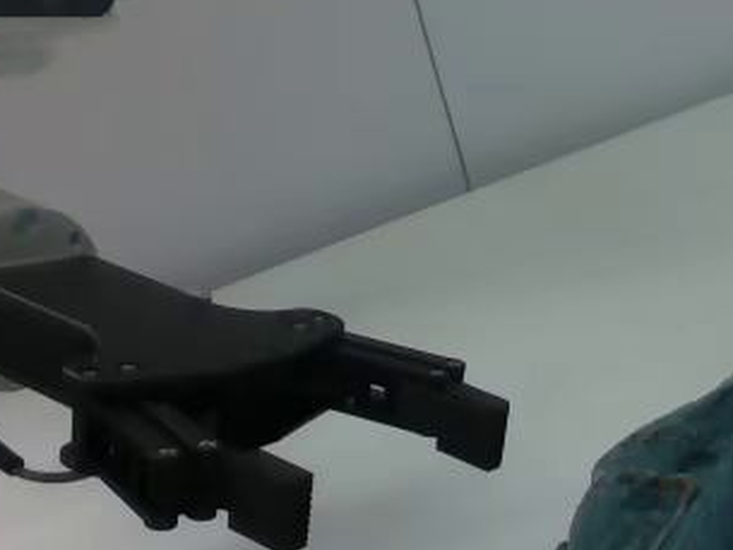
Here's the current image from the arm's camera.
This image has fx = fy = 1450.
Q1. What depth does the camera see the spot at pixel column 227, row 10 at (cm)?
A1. 80.5 centimetres

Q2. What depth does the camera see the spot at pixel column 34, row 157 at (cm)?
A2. 81.0 centimetres

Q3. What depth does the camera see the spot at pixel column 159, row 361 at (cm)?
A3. 38.6 centimetres

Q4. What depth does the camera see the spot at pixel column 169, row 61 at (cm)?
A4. 80.7 centimetres

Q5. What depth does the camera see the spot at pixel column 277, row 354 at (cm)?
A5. 39.4 centimetres

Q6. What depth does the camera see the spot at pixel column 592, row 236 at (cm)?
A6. 74.6 centimetres

